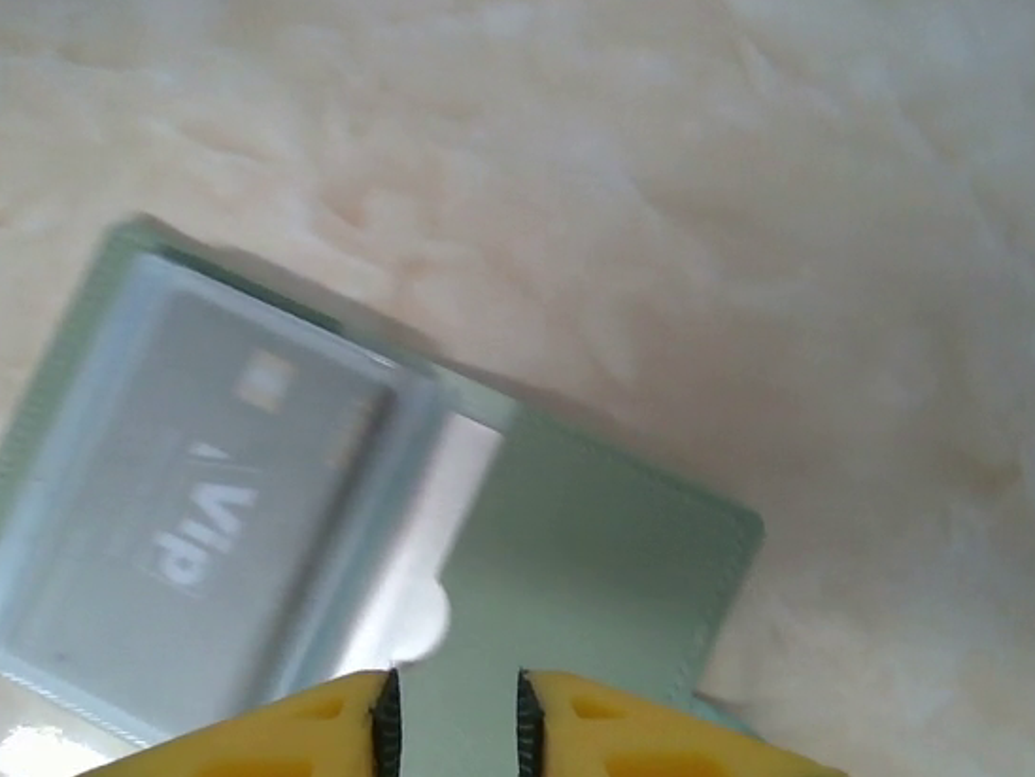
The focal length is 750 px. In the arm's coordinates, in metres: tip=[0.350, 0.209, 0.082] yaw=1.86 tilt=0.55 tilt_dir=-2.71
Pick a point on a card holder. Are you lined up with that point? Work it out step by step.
Card holder: at (607, 551)
Where the gripper would land: (483, 624)
Error right in the image ≈ 0.025 m
Error up in the image ≈ 0.015 m
Image right, in the arm's axes = (cos(yaw), sin(yaw)) = (cos(1.86), sin(1.86)) = (-0.285, 0.958)
Image up, in the arm's axes = (-sin(yaw), cos(yaw)) = (-0.958, -0.285)
Move = error right × image right + error up × image up = 0.025 × (-0.285, 0.958) + 0.015 × (-0.958, -0.285) = (-0.021, 0.020) m
Goal = tip + move = (0.350, 0.209) + (-0.021, 0.020) = (0.329, 0.229) m
Length of the move = √((-0.021)² + 0.020²) = 0.029 m
Lined up (within 0.02 m)? 0.029 ≥ 0.02, so no
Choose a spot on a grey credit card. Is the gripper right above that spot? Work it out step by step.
Grey credit card: at (191, 475)
Where the gripper would land: (483, 624)
Error right in the image ≈ -0.061 m
Error up in the image ≈ 0.032 m
Image right, in the arm's axes = (cos(yaw), sin(yaw)) = (cos(1.86), sin(1.86)) = (-0.285, 0.958)
Image up, in the arm's axes = (-sin(yaw), cos(yaw)) = (-0.958, -0.285)
Move = error right × image right + error up × image up = -0.061 × (-0.285, 0.958) + 0.032 × (-0.958, -0.285) = (-0.013, -0.068) m
Goal = tip + move = (0.350, 0.209) + (-0.013, -0.068) = (0.337, 0.141) m
Length of the move = √((-0.013)² + (-0.068)²) = 0.069 m
Lined up (within 0.02 m)? 0.069 ≥ 0.02, so no
